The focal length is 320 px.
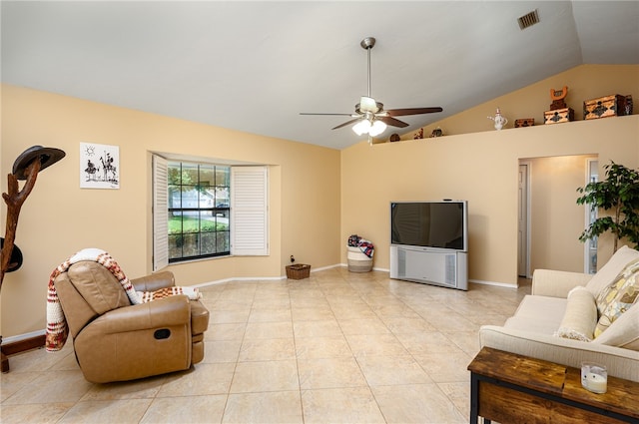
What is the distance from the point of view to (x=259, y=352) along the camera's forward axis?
113 inches

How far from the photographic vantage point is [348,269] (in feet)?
20.8

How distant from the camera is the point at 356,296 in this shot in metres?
4.62

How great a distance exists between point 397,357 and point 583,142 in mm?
4147

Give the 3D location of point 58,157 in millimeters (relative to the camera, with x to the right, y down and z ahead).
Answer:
(-2132, -448, 2604)

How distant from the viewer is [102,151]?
3.60 m

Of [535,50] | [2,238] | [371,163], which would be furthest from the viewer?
[371,163]

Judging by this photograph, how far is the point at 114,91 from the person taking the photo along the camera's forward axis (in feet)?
11.3

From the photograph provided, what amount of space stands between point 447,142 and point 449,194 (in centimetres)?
90

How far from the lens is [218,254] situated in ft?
17.8

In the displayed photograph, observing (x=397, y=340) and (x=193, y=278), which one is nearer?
(x=397, y=340)

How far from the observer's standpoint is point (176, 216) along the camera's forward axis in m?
5.03

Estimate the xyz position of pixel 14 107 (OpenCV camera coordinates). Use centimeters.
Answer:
(-289, -99, 302)

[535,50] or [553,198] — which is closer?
[535,50]

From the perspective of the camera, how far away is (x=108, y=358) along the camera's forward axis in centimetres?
223

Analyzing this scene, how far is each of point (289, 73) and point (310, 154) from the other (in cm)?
245

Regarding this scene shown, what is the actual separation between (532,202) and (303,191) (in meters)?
4.09

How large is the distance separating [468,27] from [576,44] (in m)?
1.94

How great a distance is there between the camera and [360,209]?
654cm

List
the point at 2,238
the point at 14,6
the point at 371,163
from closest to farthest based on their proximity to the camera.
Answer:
the point at 14,6, the point at 2,238, the point at 371,163

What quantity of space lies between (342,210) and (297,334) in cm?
381

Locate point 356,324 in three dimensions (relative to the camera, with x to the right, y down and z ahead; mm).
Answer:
(416, 1253, 3541)
